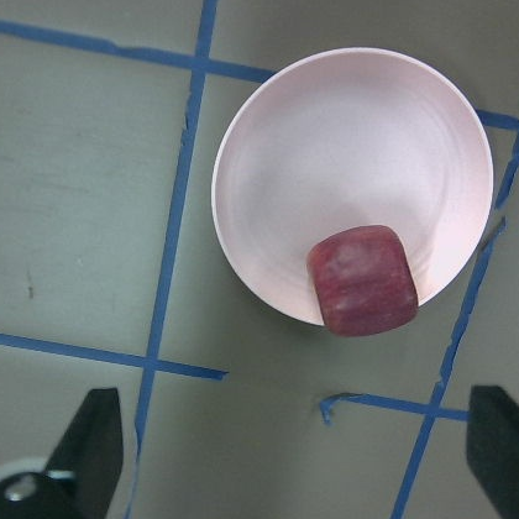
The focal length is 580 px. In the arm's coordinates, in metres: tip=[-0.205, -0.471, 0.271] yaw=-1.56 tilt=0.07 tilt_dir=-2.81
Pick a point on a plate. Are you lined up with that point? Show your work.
Plate: pixel (355, 137)
Where the gripper would land: (266, 211)
Error right in the image: about 0.065 m
Error up in the image: about 0.052 m
Image right, in the arm's axes = (cos(yaw), sin(yaw)) = (cos(-1.56), sin(-1.56)) = (0.011, -1.000)
Image up, in the arm's axes = (-sin(yaw), cos(yaw)) = (1.000, 0.011)
Move = error right * image right + error up * image up = 0.065 * (0.011, -1.000) + 0.052 * (1.000, 0.011) = (0.053, -0.064) m
New position = tip + move = (-0.205, -0.471) + (0.053, -0.064) = (-0.152, -0.535) m
Length of the move = sqrt(0.053^2 + (-0.064)^2) = 0.083 m
Lined up (within 0.02 m)? 0.083 >= 0.02, so no
